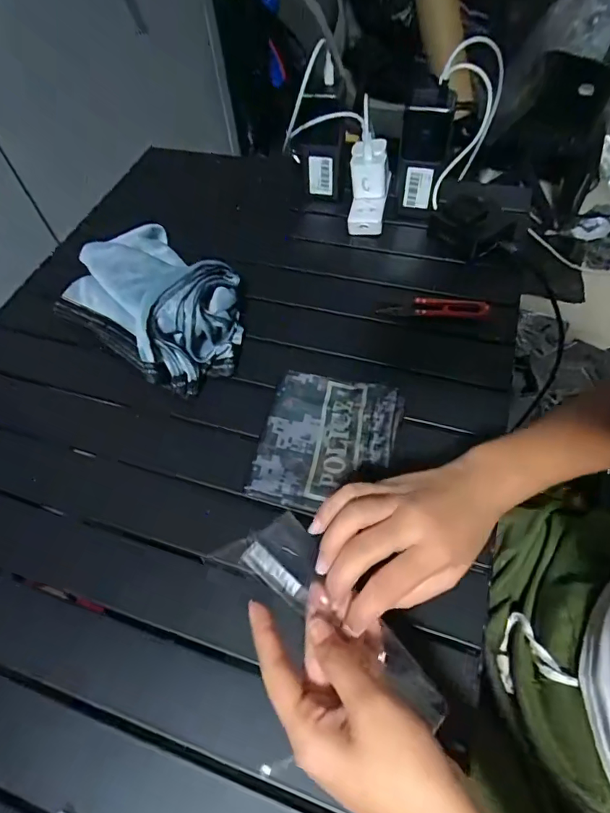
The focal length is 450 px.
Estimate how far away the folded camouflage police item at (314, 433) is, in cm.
40.4
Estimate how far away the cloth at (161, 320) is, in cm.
49.5
